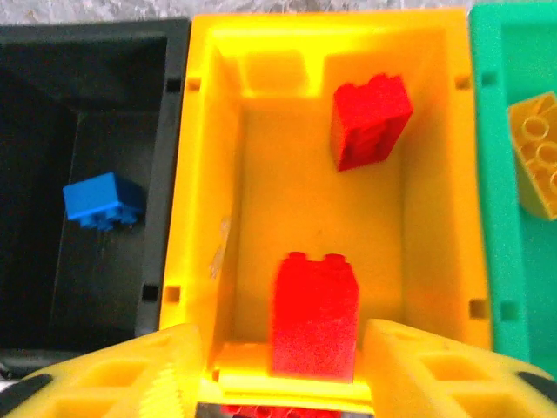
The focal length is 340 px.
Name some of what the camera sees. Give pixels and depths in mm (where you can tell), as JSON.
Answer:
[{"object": "green container", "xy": [493, 174], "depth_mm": 127}, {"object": "yellow container", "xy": [195, 218], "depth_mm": 139}, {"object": "yellow lego", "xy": [534, 153], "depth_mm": 176}, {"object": "black container", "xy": [35, 174], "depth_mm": 204}, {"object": "red lego", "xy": [314, 317]}, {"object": "blue lego", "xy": [103, 200], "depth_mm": 192}]

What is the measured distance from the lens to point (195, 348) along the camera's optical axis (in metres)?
0.087

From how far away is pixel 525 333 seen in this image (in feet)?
0.384

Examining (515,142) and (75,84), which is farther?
(75,84)

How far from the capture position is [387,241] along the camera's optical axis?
0.200 meters

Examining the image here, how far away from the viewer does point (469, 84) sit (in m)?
0.136

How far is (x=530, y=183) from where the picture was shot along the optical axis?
17.8cm

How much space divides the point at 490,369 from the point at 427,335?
1.6cm

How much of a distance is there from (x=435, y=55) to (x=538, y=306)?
14.9 cm

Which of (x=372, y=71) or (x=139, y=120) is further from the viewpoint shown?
(x=139, y=120)

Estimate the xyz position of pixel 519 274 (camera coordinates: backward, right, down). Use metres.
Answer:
(-0.120, 0.086, 0.023)

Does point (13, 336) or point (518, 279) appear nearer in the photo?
point (518, 279)

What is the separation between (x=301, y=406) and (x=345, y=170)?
0.133 m

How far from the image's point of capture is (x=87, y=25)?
16.1 centimetres

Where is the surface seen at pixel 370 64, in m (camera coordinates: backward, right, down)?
(-0.163, 0.044, -0.069)

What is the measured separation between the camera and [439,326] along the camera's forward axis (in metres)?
0.140

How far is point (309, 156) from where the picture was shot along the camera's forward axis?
8.46 inches

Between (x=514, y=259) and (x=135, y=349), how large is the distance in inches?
4.97
